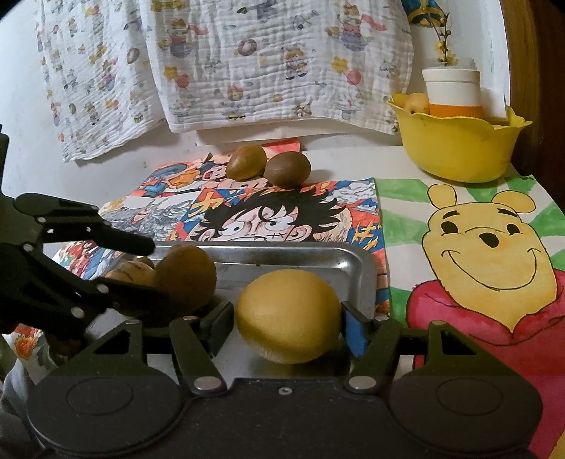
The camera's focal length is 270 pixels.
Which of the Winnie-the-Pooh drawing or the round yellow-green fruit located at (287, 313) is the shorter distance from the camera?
The nearer one is the round yellow-green fruit.
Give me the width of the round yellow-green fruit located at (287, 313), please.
I'd say 51 millimetres.
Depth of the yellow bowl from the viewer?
The depth is 243 millimetres.
